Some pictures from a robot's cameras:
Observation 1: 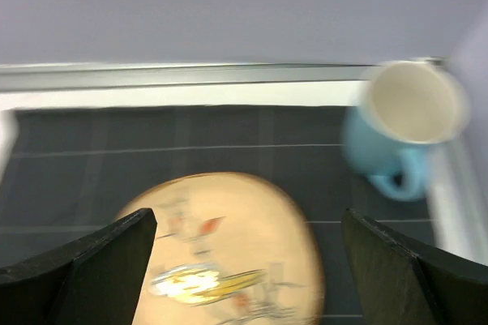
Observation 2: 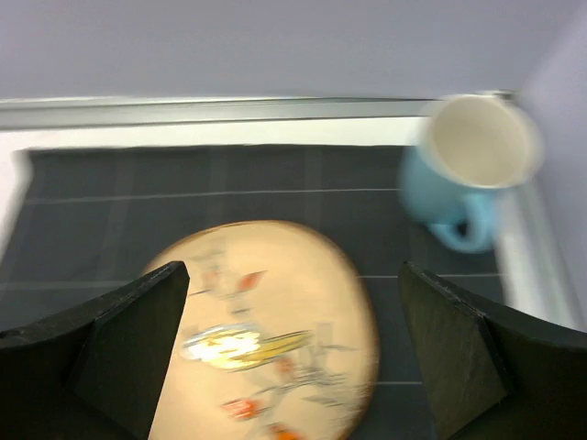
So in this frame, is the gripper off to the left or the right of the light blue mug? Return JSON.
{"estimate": "left"}
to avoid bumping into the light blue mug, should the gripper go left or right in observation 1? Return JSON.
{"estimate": "left"}
